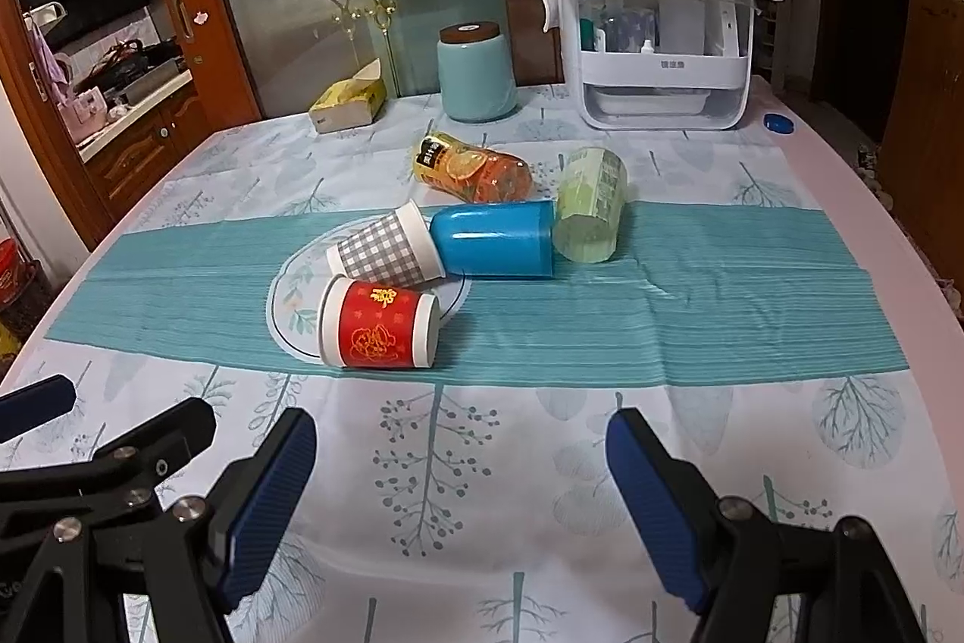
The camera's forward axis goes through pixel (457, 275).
What is the 3D position of the teal canister relative to the camera, given as x, y, z in inches with axes x right, y down, z forward? -> (0.7, -12.7, 22.7)
